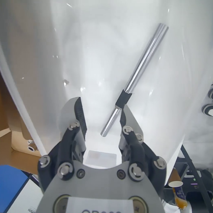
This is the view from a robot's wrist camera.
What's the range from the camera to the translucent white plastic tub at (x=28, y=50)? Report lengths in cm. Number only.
11.2

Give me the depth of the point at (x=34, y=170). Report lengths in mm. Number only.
304

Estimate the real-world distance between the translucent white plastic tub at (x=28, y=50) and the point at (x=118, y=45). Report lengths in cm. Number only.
12.6

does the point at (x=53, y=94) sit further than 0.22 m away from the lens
No.

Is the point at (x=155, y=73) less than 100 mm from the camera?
No.

